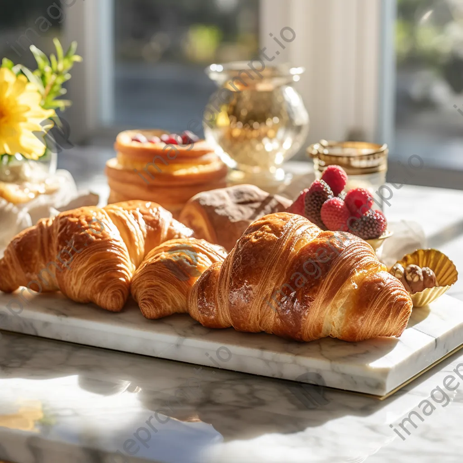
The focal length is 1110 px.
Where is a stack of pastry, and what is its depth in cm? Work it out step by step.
Position in the image: (162, 168)
Edges: (106, 167), (226, 169)
Apparent span = sqrt((226 - 106)^2 + (169 - 167)^2) = 120 px
Actual span ≈ 10.0 cm
Depth = focal length * actual span / apparent span = 1110 * 10.0 / 120 = 92.5 cm
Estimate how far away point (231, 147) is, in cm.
100.4
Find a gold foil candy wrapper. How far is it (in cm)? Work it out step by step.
Position in the image: (438, 269)
Edges: (427, 249), (435, 300)
Apparent span = sqrt((435 - 427)^2 + (300 - 249)^2) = 52 px
Actual span ≈ 3.5 cm
Depth = focal length * actual span / apparent span = 1110 * 3.5 / 52 = 74.7 cm
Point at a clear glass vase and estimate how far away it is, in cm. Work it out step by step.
Position in the image: (255, 121)
Edges: (246, 63), (265, 189)
Apparent span = sqrt((265 - 246)^2 + (189 - 63)^2) = 127 px
Actual span ≈ 11.5 cm
Depth = focal length * actual span / apparent span = 1110 * 11.5 / 127 = 100.5 cm
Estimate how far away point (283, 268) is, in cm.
66.8
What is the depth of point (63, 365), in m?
0.684
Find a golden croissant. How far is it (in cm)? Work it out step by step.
Position in the image: (297, 286)
Edges: (146, 281), (405, 290)
Apparent span = sqrt((405 - 146)^2 + (290 - 281)^2) = 259 px
Actual span ≈ 15.6 cm
Depth = focal length * actual span / apparent span = 1110 * 15.6 / 259 = 66.9 cm
